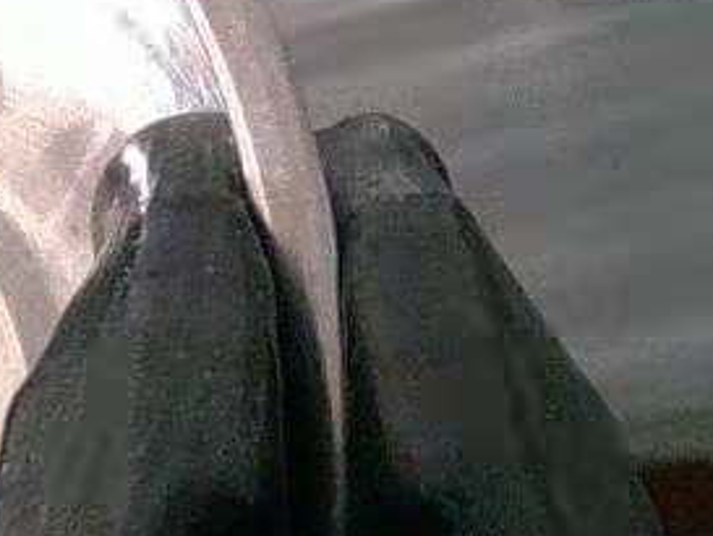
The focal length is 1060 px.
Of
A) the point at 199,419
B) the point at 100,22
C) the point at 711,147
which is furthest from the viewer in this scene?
the point at 711,147

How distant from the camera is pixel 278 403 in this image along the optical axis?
66 mm

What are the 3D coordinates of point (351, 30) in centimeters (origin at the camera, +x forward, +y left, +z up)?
(36.8, 0.2, 8.3)

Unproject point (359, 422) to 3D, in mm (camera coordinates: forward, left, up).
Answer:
(68, 0, -9)

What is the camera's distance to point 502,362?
67 mm

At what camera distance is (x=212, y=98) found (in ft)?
0.30

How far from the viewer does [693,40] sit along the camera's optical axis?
12.31 inches

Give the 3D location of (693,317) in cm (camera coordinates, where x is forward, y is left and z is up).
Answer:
(23.3, -6.9, -0.9)

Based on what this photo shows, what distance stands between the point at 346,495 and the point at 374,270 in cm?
1.4

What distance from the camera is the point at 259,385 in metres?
0.07

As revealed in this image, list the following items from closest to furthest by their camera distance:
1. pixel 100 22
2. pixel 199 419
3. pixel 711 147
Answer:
pixel 199 419 < pixel 100 22 < pixel 711 147

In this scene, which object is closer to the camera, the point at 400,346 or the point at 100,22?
the point at 400,346

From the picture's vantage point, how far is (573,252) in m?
0.25

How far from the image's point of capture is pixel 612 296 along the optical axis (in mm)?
241

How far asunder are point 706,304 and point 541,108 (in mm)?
88

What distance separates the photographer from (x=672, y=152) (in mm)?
274

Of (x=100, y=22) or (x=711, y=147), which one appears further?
(x=711, y=147)

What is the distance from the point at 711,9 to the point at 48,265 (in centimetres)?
25.5

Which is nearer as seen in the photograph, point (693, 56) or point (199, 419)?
point (199, 419)

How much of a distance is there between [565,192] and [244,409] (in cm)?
21.8

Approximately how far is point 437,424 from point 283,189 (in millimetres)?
22

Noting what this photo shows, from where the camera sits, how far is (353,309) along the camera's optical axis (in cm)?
7.2
